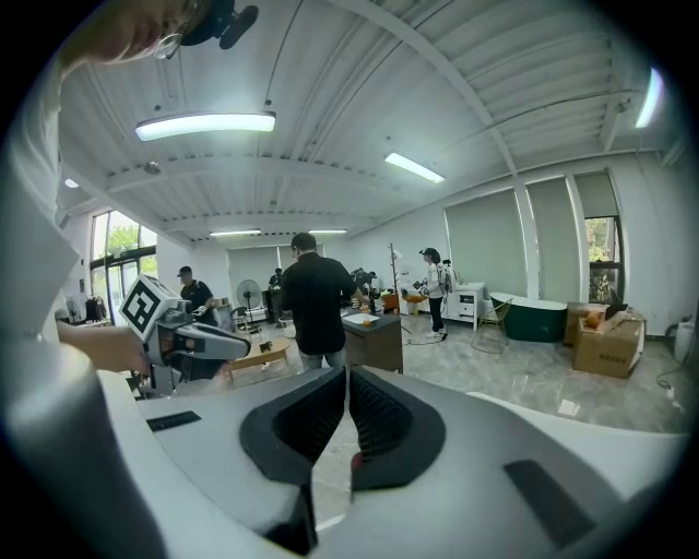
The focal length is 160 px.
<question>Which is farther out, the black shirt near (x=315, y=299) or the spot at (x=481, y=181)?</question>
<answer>spot at (x=481, y=181)</answer>
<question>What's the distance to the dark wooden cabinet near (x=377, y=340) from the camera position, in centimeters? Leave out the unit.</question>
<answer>148.4</answer>
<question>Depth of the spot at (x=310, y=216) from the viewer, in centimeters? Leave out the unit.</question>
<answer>395.9</answer>
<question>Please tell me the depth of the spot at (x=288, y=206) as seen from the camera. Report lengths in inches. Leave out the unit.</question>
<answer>129.4</answer>
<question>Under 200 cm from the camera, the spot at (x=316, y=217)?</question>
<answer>no</answer>
